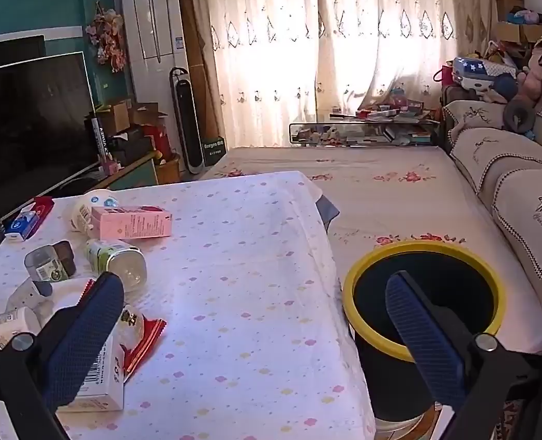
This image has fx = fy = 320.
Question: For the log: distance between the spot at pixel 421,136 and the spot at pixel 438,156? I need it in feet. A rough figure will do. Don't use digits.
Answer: one foot

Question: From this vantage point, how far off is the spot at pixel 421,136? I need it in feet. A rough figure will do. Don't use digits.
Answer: eight feet

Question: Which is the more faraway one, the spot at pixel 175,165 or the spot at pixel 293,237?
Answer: the spot at pixel 175,165

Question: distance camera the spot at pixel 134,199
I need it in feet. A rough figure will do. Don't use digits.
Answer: two feet

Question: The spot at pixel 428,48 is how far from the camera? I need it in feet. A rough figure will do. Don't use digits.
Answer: seven feet

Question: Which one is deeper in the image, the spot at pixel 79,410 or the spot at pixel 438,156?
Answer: the spot at pixel 438,156

